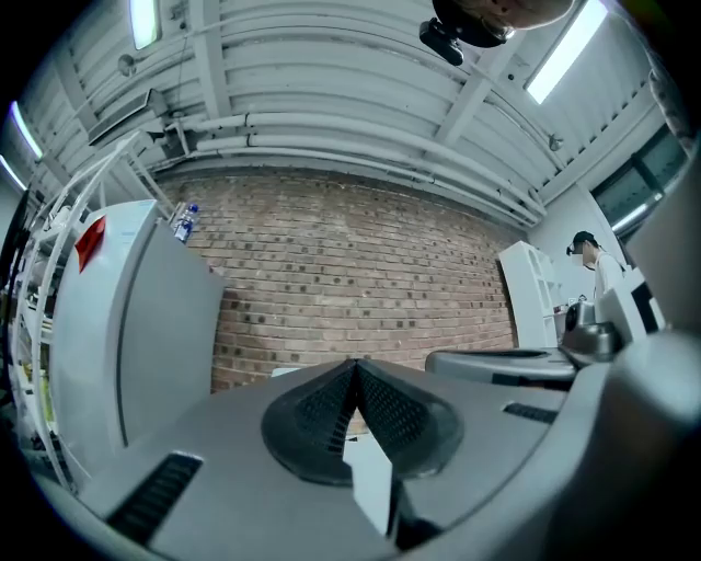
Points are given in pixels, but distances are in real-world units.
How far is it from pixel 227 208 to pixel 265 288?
677 mm

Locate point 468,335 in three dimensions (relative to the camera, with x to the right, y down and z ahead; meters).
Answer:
(0.769, 0.391, 0.937)

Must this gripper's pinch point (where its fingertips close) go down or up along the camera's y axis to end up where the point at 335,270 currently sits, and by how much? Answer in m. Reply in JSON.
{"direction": "up", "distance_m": 0.094}

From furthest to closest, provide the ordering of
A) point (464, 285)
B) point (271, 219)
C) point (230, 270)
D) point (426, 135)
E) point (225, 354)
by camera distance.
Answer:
point (426, 135) → point (464, 285) → point (271, 219) → point (230, 270) → point (225, 354)

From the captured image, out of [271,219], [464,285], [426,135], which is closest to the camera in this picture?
[271,219]

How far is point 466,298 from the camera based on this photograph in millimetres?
1039

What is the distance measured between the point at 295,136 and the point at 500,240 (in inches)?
83.93

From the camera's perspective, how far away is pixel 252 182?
1052 mm

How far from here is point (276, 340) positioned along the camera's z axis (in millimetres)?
735

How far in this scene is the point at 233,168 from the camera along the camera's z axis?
42.45 inches

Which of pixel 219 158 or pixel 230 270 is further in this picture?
pixel 219 158

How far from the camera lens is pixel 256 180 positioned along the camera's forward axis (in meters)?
1.066

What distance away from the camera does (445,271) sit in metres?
1.083

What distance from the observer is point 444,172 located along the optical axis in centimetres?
115.1

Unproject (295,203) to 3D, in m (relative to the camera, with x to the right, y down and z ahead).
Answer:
(-0.392, -0.507, 1.045)

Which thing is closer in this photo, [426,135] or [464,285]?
[464,285]

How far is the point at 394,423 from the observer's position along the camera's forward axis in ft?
0.220

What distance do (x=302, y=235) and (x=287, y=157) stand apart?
0.852 m

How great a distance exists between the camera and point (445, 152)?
985 mm

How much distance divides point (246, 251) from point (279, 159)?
0.918 m

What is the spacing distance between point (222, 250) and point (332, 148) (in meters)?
1.002

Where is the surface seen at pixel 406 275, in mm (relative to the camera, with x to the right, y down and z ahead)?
(340, -10, 1005)

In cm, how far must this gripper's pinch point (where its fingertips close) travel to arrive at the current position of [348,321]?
75.0

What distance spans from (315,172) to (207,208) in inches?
34.18

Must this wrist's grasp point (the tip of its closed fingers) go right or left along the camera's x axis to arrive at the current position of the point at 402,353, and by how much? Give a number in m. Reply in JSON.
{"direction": "right", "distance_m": 0.262}

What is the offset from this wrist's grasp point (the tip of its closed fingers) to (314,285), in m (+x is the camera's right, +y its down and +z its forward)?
(-0.210, -0.009, 0.762)
